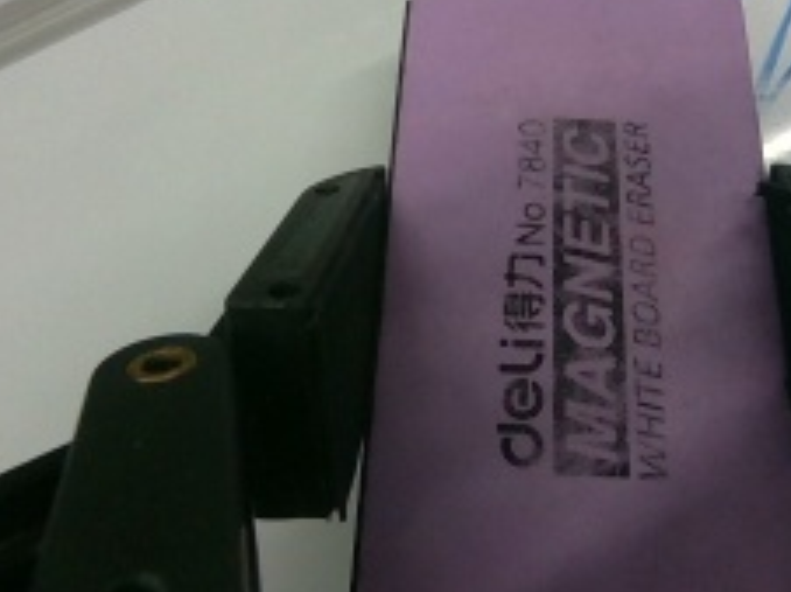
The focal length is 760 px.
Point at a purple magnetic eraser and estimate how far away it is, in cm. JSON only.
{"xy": [589, 488], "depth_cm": 7.7}
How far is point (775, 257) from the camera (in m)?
0.088
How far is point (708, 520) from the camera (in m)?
0.076
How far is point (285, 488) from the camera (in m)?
0.073
